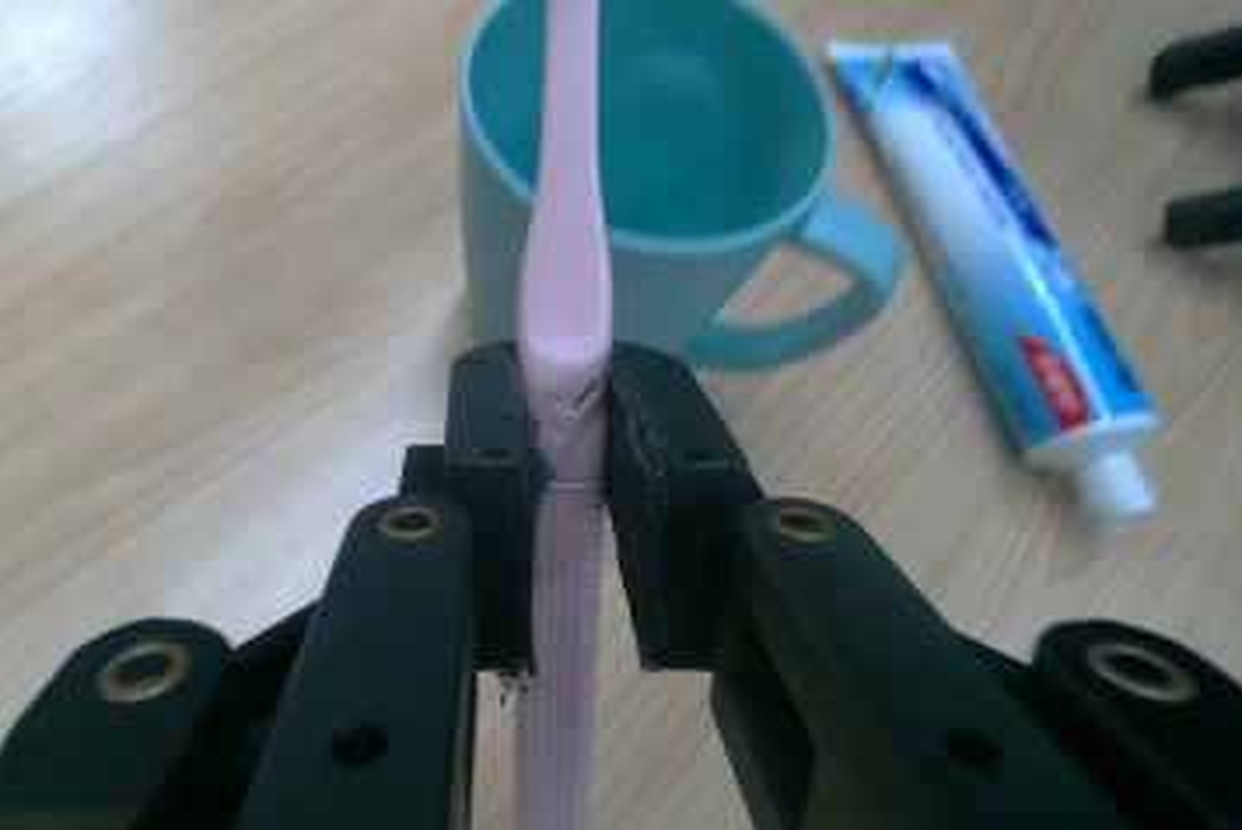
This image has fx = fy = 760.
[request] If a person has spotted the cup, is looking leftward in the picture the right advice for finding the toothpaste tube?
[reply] No.
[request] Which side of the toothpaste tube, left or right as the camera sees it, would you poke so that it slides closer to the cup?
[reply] Right.
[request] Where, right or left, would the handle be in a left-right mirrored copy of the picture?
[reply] Left.
